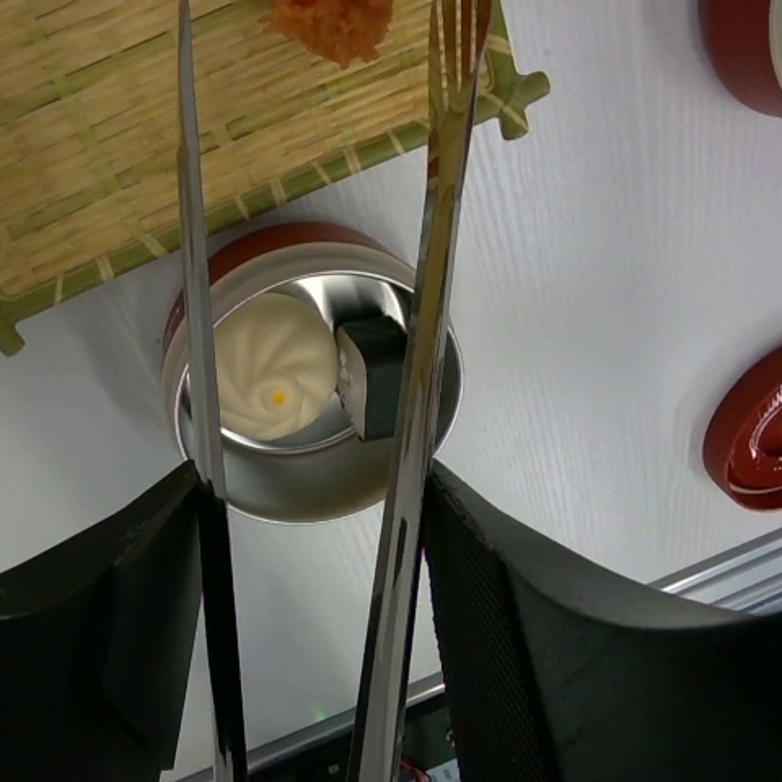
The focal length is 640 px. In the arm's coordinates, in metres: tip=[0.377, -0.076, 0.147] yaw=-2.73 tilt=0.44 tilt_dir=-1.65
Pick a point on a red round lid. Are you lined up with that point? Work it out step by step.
Red round lid: at (763, 432)
Spot straight below the gripper: (256, 323)
Gap right in the image ≈ 0.295 m
Gap up in the image ≈ -0.108 m
Image right, in the arm's axes = (cos(yaw), sin(yaw)) = (cos(-2.73), sin(-2.73)) = (-0.916, -0.400)
Image up, in the arm's axes = (-sin(yaw), cos(yaw)) = (0.400, -0.916)
Move = gap right × image right + gap up × image up = 0.295 × (-0.916, -0.400) + (-0.108) × (0.400, -0.916) = (-0.313, -0.019) m
New position = tip + move = (0.377, -0.076) + (-0.313, -0.019) = (0.064, -0.095) m
Distance to move = √((-0.313)² + (-0.019)²) = 0.314 m
Lined up (within 0.02 m)? 0.314 ≥ 0.02, so no
